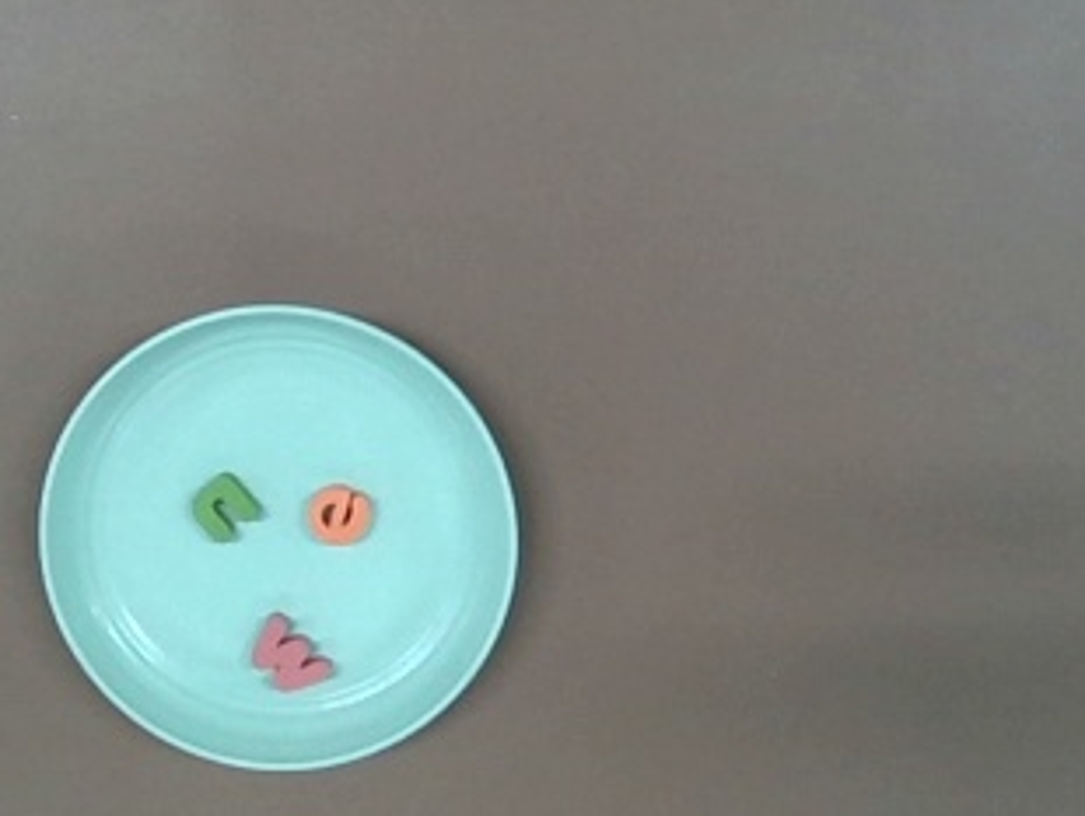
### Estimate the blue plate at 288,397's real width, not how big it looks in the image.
19.9 cm.

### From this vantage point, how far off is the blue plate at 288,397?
57.3 cm.

